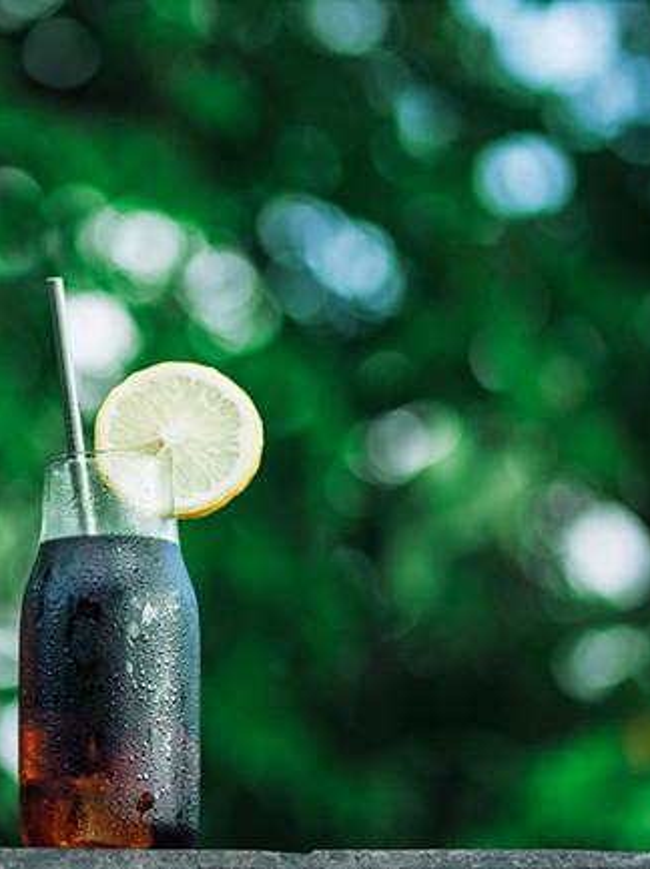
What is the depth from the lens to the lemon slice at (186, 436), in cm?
120.6
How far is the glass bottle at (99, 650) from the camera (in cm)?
111.5
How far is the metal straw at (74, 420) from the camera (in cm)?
117.4
